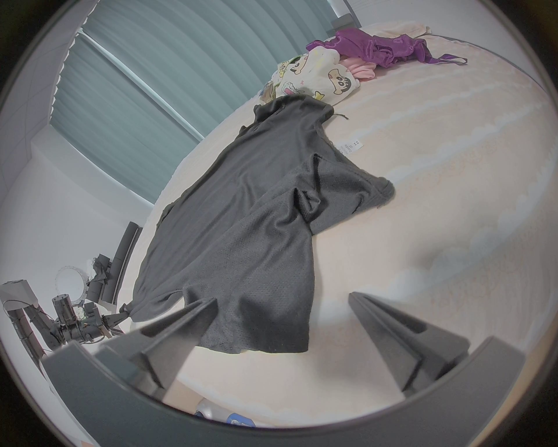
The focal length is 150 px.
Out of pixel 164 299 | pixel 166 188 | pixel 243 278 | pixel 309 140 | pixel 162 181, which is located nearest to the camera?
pixel 243 278

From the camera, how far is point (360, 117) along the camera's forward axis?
155 millimetres

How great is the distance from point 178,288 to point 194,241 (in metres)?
0.076

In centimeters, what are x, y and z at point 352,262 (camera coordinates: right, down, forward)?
(4.9, 2.5, 9.2)

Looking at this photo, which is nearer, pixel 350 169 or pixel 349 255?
pixel 349 255

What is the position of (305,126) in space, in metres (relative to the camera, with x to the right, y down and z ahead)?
(0.039, -0.143, 0.197)

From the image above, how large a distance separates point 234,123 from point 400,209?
0.775m

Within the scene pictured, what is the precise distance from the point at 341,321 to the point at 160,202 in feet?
3.581

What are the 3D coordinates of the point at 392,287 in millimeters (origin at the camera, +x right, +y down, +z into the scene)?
(66, 37, 71)

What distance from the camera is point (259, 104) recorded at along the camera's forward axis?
1.110 feet

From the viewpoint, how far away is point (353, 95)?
18.8cm

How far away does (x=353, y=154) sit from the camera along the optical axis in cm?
13.6

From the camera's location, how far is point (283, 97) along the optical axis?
24.5 cm

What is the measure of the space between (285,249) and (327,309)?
5.3cm

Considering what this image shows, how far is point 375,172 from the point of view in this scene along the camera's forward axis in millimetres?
113

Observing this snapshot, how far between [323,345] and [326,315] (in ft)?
0.064

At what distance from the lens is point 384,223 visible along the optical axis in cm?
9.1

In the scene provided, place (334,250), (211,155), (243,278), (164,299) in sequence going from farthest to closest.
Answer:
(211,155)
(164,299)
(243,278)
(334,250)

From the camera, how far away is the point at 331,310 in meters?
0.084

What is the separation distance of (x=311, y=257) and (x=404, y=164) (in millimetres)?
111

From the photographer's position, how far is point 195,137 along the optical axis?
142.5 centimetres

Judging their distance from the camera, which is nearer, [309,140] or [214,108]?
[309,140]

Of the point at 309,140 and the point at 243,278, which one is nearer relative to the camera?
the point at 243,278
